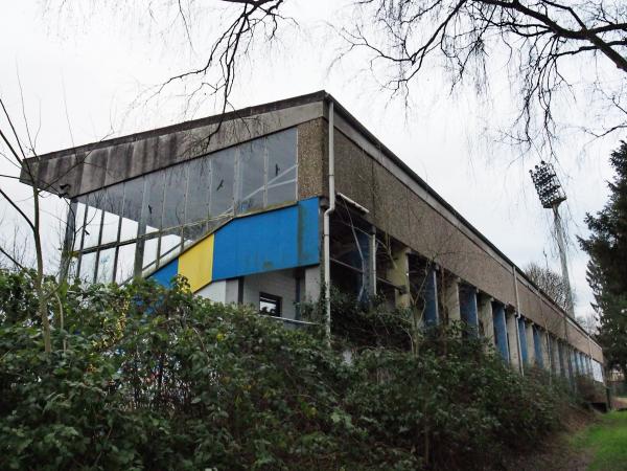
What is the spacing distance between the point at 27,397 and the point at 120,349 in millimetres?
880

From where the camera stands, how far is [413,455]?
6188 millimetres

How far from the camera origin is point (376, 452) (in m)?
6.07

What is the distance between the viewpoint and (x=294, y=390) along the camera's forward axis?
18.7ft

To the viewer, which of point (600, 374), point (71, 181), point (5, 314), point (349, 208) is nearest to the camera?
point (5, 314)

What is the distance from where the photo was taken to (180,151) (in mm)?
14250

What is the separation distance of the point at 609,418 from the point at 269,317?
22103 millimetres

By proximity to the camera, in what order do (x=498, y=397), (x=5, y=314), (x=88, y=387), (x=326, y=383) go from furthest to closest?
1. (x=498, y=397)
2. (x=326, y=383)
3. (x=5, y=314)
4. (x=88, y=387)

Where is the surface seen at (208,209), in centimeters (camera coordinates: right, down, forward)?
(-263, -64, 1345)

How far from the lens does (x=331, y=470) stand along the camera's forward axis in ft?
17.0

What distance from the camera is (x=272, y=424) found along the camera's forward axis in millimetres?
4750

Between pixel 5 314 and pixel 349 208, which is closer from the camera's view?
pixel 5 314

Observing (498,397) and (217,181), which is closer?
(498,397)

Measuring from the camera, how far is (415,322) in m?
7.52

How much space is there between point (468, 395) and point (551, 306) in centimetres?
2500

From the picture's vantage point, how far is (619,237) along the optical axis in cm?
1175

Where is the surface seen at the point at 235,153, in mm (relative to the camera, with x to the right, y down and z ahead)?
(-1953, -2058, 13453)

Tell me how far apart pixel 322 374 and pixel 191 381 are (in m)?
2.33

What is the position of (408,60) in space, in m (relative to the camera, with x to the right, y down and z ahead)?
(1.02, -1.88, 5.77)

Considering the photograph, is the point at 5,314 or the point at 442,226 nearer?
the point at 5,314

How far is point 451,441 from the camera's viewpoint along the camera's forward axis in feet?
23.7

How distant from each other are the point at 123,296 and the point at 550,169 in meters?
4.50

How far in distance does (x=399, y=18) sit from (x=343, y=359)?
4200mm
